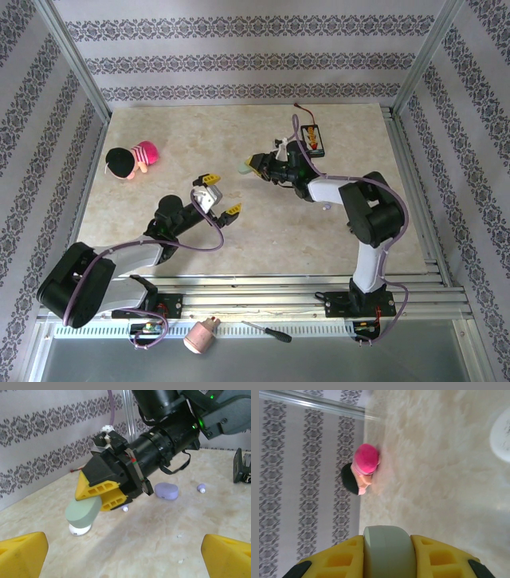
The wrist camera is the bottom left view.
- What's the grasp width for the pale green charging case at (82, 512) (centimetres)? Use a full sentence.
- Side to side, the width of the pale green charging case at (82, 512) is about 4.5 centimetres.
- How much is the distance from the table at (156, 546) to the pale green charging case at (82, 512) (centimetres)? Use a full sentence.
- distance from the table at (156, 546) to the pale green charging case at (82, 512) is roughly 15.7 centimetres
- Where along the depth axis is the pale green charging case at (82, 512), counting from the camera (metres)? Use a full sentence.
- The distance between the lens and the pale green charging case at (82, 512) is 0.200 metres.
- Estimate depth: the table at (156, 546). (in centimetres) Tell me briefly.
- The table at (156, 546) sits 27.7 centimetres from the camera.
